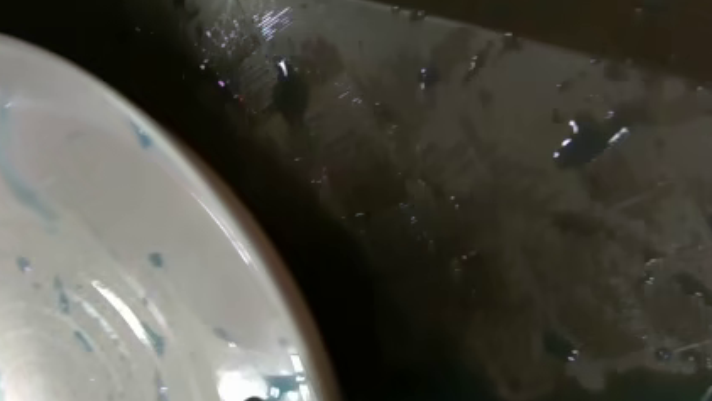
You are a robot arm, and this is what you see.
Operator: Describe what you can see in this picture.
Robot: A shiny, whitish dish with bluish marks fills the left side, next to a dark, stained surface dotted with bright glints and what look like water drops.
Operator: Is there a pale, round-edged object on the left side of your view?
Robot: Yes, there is.
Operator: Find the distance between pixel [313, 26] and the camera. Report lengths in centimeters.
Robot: 9.8 centimeters.
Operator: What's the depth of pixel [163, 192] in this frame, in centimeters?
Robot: 10.0 centimeters.
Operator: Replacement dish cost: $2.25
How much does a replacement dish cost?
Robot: $2.25
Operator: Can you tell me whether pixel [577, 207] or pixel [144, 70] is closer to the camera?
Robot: Pixel [577, 207].
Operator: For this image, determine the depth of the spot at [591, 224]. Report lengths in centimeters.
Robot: 8.8 centimeters.
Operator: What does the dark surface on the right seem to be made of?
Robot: It seems to be made of metal, with a wet or scratched sheen.
